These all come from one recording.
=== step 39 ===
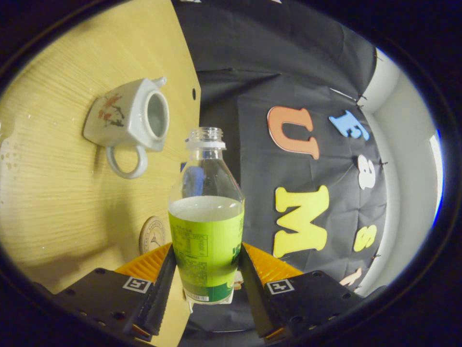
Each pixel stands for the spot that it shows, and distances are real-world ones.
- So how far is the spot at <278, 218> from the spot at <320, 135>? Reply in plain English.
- Straight-line distance, the spot at <278, 218> to the spot at <320, 135>: 61.8 centimeters.
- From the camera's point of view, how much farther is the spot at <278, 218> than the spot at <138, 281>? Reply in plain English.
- Seen from the camera, the spot at <278, 218> lies further off than the spot at <138, 281> by about 58.2 centimeters.
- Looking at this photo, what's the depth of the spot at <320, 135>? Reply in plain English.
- In this image, the depth of the spot at <320, 135> is roughly 80.9 centimeters.
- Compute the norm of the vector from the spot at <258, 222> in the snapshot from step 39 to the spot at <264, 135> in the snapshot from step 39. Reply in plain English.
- Between the spot at <258, 222> in the snapshot from step 39 and the spot at <264, 135> in the snapshot from step 39, the distance is 46.9 centimeters.
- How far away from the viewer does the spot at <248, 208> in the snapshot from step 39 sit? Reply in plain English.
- The spot at <248, 208> in the snapshot from step 39 lies at roughly 63.1 centimeters from the camera.
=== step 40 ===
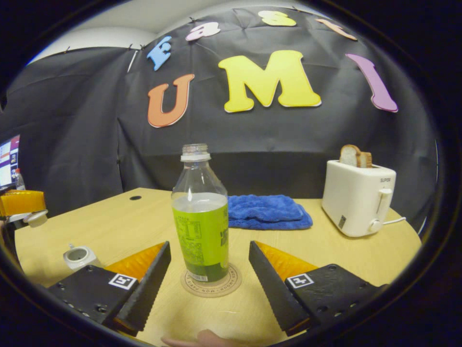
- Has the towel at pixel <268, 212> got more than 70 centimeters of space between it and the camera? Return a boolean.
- False
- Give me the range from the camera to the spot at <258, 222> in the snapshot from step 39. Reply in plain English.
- The scene depth at the spot at <258, 222> in the snapshot from step 39 is 61.9 centimeters.
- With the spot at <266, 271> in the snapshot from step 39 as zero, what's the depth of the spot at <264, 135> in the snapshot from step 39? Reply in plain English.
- The depth gap between the spot at <266, 271> in the snapshot from step 39 and the farther spot at <264, 135> in the snapshot from step 39 is 65.8 centimeters.
